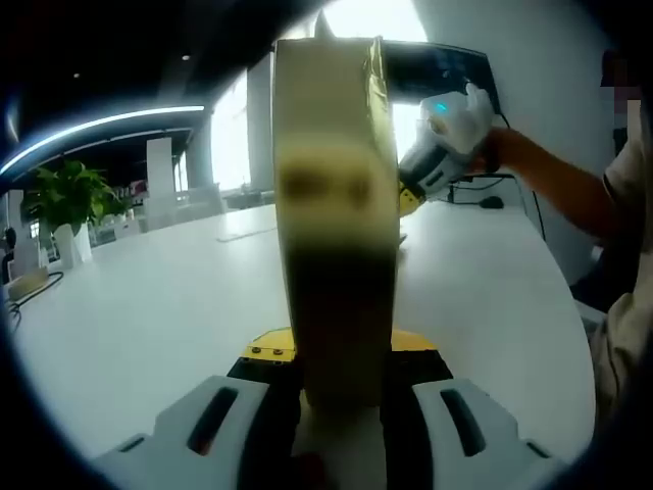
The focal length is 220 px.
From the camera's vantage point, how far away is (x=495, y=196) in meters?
0.718

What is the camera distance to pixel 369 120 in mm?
60

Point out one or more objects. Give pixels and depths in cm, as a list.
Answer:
- glossy white table (153, 306): 17.1 cm

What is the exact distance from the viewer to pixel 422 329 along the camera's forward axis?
5.56 inches

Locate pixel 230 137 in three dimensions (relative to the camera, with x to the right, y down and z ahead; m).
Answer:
(-1.789, -1.792, 3.162)

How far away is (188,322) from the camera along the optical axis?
0.511 ft

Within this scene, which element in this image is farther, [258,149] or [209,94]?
[209,94]

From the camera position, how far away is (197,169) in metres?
4.015

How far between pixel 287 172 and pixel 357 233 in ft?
0.096

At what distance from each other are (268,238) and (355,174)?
16.11 inches

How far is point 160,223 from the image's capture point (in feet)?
2.698

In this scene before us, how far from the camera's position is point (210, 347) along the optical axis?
128mm

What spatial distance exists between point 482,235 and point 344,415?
1.359 ft

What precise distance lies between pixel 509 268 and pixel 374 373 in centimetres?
24.6

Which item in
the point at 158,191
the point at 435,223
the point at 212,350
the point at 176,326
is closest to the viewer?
the point at 212,350

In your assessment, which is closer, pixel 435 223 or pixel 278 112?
pixel 278 112

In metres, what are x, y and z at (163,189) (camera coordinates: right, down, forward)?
(-3.953, -1.191, 3.823)

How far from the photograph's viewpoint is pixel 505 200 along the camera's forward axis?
72.8 cm
